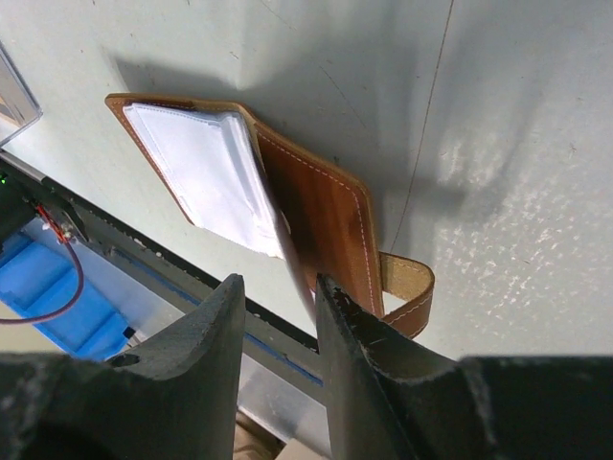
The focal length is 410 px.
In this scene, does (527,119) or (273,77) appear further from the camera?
(273,77)

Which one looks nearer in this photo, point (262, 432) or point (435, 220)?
point (435, 220)

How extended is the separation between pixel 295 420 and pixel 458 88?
1.775 feet

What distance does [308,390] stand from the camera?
1.331ft

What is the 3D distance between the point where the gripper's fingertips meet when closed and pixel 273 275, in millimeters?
125

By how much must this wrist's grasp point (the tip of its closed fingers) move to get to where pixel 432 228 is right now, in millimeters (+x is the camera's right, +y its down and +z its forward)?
(58, -18, 12)

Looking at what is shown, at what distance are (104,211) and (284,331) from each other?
0.698 feet

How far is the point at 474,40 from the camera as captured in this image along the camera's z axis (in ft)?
0.345

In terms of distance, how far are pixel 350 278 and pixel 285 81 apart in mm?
85

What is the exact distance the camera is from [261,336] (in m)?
0.376

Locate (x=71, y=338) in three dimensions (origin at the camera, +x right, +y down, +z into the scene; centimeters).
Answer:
(-42.6, 19.7, 71.4)

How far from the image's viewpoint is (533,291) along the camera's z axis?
156 millimetres

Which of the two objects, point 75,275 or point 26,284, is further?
point 75,275

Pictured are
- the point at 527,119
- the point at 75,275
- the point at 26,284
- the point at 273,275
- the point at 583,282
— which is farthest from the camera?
the point at 75,275

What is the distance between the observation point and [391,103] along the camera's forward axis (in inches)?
5.17

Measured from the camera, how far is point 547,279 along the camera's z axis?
14.8cm

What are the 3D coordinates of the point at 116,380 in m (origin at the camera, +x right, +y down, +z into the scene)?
(-0.019, 0.015, 0.040)

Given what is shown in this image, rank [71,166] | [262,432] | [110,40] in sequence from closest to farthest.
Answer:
[110,40]
[71,166]
[262,432]

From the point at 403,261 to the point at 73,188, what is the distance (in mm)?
344

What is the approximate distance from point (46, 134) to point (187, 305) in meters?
0.210

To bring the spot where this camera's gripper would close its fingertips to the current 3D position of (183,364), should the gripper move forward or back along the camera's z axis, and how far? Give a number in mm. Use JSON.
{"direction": "back", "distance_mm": 82}

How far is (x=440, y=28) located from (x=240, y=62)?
7.5cm

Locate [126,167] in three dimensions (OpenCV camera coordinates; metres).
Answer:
(-0.125, -0.044, 0.279)

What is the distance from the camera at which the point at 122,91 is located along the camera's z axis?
0.695 ft

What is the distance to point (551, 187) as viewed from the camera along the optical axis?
0.402ft

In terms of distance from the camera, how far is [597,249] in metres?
0.129

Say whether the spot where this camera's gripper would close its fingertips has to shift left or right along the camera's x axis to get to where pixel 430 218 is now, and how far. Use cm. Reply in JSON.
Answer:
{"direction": "right", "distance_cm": 5.6}
